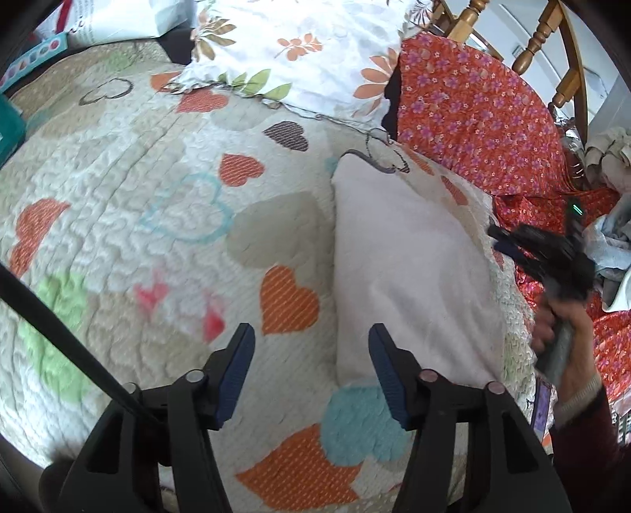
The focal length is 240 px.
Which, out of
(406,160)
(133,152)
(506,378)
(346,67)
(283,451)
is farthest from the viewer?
(406,160)

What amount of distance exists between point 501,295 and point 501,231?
0.203 meters

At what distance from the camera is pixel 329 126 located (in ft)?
1.258

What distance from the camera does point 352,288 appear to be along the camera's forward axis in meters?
0.189

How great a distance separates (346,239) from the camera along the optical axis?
218 millimetres

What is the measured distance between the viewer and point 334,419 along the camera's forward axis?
0.158 meters

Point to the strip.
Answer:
(38, 59)

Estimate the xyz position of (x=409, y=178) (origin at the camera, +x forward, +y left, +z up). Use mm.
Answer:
(398, -178, 157)

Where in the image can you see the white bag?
(130,19)

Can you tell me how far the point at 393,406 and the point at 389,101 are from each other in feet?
1.830

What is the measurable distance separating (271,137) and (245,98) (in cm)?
12.0

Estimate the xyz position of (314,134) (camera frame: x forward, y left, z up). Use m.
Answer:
(0.355, -0.004, 0.212)

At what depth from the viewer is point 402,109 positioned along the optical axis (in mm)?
461

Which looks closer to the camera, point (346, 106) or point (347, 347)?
point (347, 347)

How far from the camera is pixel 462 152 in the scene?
517mm

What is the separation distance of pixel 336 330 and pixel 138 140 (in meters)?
0.313

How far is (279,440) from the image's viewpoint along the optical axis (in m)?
0.137

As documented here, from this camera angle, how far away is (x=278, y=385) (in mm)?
158

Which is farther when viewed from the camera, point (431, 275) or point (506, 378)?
point (506, 378)
